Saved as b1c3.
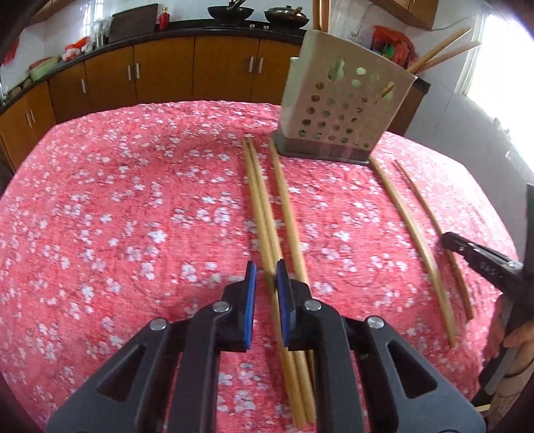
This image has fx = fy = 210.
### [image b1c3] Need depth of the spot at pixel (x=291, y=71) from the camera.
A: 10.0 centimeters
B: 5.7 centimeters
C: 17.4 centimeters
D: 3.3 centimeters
C

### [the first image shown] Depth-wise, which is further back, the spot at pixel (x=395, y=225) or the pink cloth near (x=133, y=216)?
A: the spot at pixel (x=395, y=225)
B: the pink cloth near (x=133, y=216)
A

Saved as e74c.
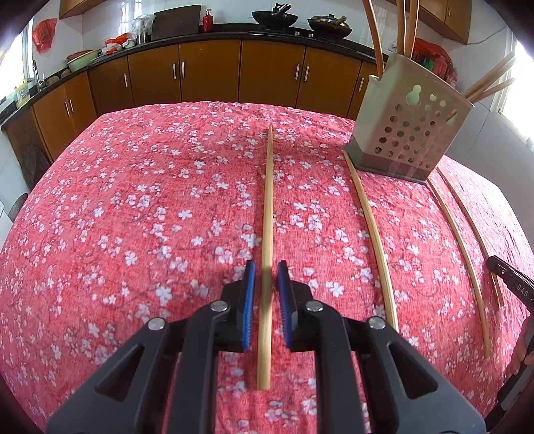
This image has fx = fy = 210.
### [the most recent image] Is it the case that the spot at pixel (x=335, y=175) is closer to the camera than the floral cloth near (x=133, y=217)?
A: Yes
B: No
B

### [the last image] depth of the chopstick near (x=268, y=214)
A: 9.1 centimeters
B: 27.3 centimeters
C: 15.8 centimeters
C

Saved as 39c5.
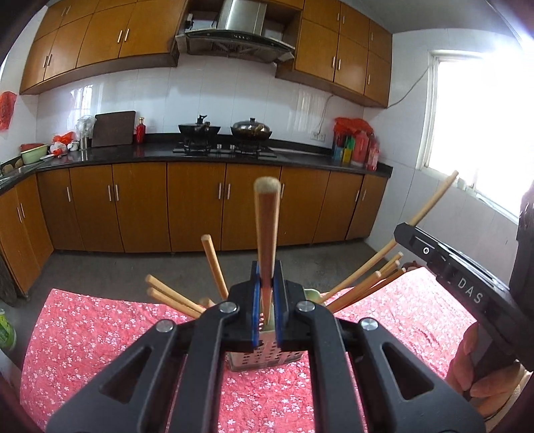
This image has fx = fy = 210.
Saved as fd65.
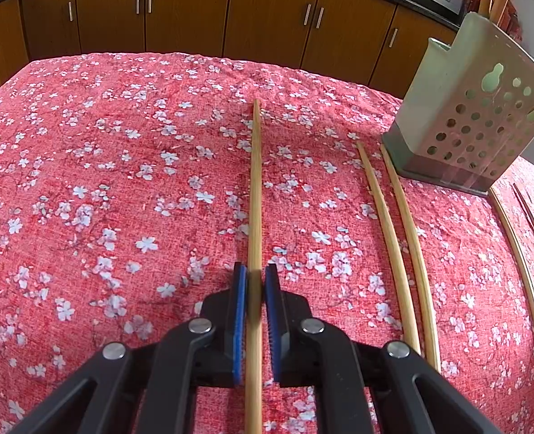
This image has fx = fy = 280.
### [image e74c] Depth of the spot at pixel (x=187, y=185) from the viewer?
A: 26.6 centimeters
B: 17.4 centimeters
B

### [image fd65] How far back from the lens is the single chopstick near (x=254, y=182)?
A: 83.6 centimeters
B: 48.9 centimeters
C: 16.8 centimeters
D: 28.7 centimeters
C

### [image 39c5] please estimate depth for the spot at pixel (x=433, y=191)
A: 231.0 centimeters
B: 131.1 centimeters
B

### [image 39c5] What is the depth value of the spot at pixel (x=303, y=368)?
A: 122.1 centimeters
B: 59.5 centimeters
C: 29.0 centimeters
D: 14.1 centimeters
C

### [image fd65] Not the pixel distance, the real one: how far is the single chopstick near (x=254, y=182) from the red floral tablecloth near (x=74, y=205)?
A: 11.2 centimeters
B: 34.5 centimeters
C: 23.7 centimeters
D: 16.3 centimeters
A

